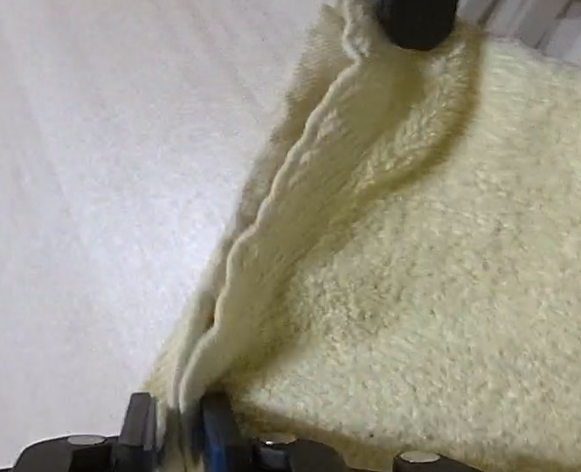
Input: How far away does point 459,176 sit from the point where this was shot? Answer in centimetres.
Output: 15.1
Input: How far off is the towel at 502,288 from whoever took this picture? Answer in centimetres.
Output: 13.8
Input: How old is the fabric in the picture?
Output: Can't tell from the photo.
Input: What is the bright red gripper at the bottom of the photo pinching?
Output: The gripper is black, not red, and it is pinching the edge of a pale yellow cloth.
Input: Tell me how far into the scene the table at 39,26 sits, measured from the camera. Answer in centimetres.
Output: 22.7
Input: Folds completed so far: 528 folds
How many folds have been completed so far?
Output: 528 folds
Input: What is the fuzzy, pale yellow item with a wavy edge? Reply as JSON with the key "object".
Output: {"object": "towel"}
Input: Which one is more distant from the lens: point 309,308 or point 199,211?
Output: point 199,211
